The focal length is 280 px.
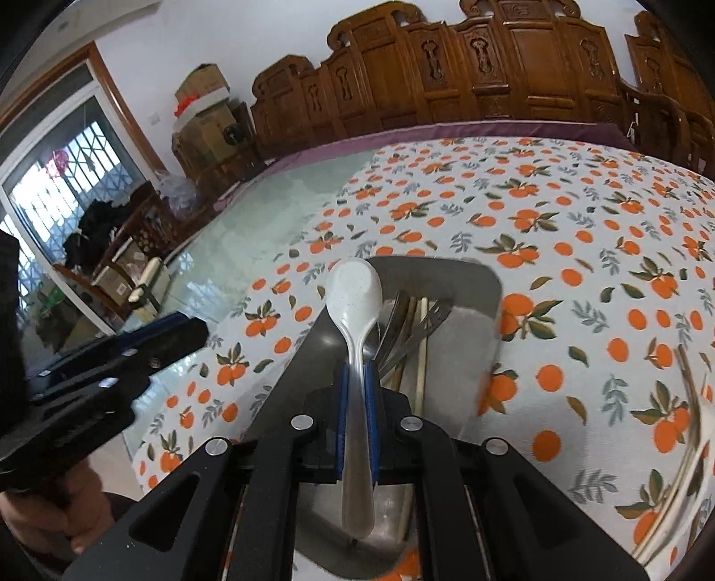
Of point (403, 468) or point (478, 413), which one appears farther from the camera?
point (478, 413)

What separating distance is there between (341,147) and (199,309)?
42.81 inches

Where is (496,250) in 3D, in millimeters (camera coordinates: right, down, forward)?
(141, -52, 249)

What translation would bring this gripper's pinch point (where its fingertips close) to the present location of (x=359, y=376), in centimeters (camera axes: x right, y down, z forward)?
(0.0, -0.4, -1.3)

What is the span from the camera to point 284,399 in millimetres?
180

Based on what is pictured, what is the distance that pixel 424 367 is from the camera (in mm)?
197

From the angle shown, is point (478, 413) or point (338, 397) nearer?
point (338, 397)

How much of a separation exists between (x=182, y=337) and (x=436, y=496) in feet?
0.436

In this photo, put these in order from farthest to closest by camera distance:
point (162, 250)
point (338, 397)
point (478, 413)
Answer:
point (162, 250)
point (478, 413)
point (338, 397)

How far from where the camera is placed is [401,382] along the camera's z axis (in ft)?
0.650

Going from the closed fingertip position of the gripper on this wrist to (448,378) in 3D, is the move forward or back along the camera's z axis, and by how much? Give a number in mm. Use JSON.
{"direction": "forward", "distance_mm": 56}

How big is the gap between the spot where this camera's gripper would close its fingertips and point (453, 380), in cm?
9.0

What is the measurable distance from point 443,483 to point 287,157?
5.944 feet

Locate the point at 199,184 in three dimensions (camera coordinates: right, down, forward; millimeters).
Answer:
(-995, -746, 1429)

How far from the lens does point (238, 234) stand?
0.575 m

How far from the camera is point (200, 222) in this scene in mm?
1569

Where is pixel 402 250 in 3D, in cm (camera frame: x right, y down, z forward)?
(5.2, -5.6, 29.9)

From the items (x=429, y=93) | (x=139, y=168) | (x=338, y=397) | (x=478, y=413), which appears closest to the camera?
(x=338, y=397)

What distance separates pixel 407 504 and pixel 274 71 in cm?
195.1

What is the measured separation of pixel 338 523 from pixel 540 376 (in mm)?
172

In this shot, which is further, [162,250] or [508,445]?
[162,250]

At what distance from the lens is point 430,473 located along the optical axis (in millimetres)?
58

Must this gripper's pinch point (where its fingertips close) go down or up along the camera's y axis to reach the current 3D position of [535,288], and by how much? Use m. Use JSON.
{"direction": "up", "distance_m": 0.048}

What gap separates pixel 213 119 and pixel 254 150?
0.404 metres

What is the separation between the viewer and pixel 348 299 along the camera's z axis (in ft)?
0.465

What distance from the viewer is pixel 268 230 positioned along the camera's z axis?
51.0cm

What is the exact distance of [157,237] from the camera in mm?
1007
